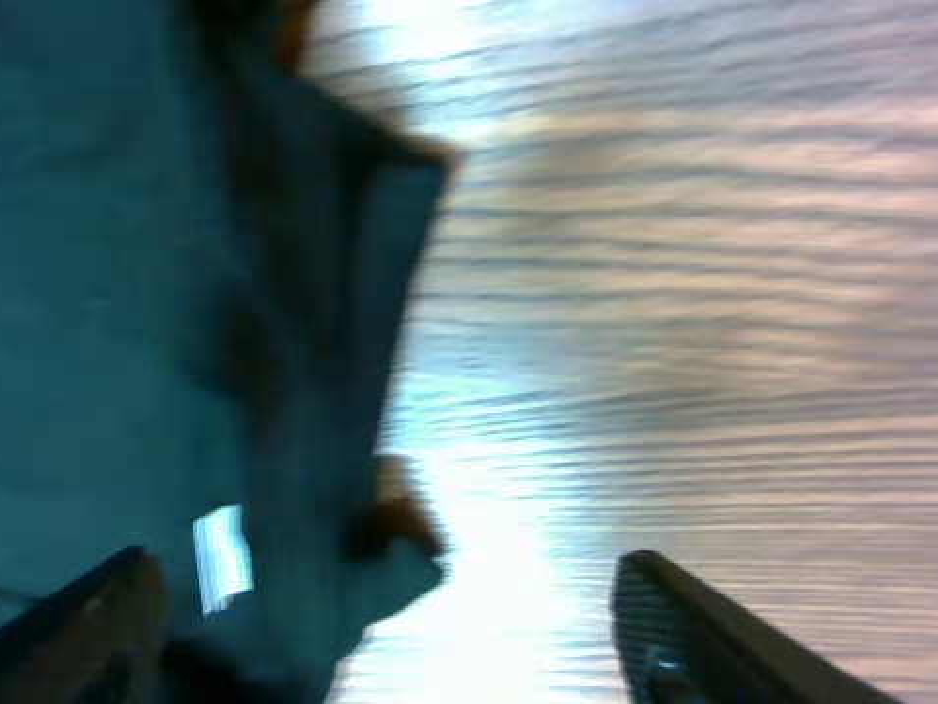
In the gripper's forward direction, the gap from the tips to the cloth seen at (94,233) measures 0.089 metres.
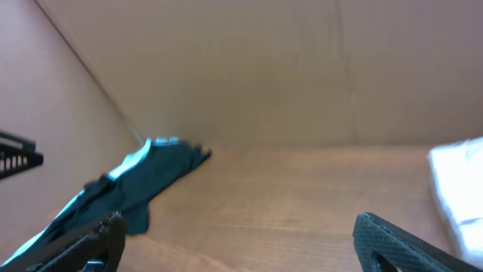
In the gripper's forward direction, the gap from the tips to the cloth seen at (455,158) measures 0.255 metres.
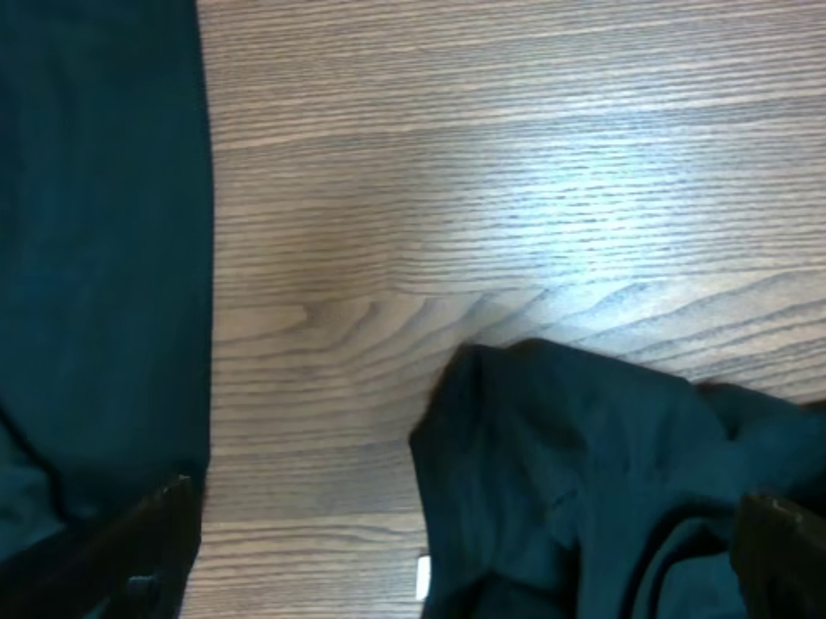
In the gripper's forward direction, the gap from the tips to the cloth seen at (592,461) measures 0.164 metres.
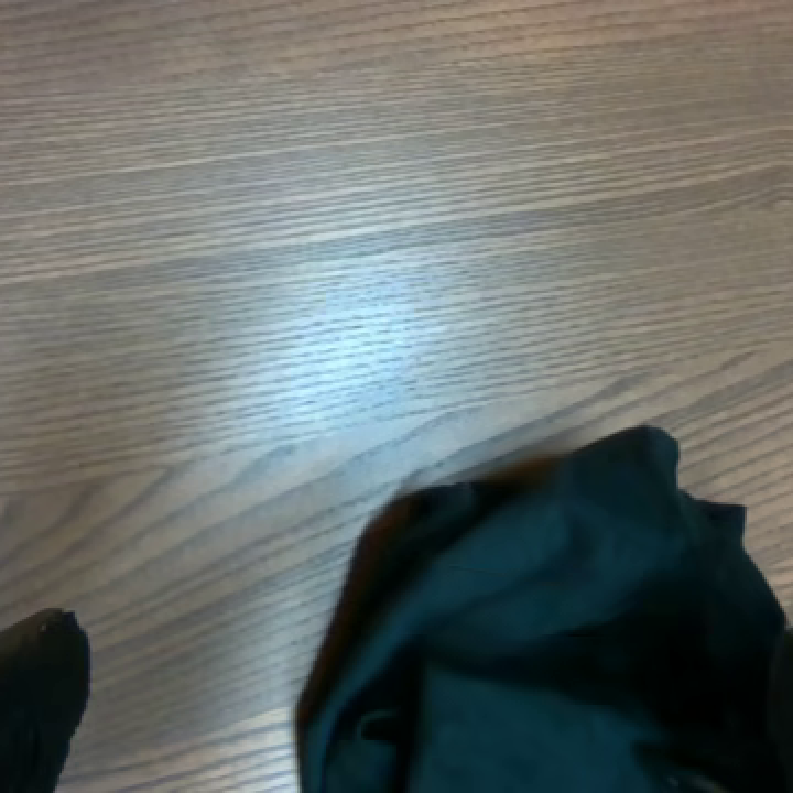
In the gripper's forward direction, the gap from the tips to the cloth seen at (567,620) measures 0.175 metres.
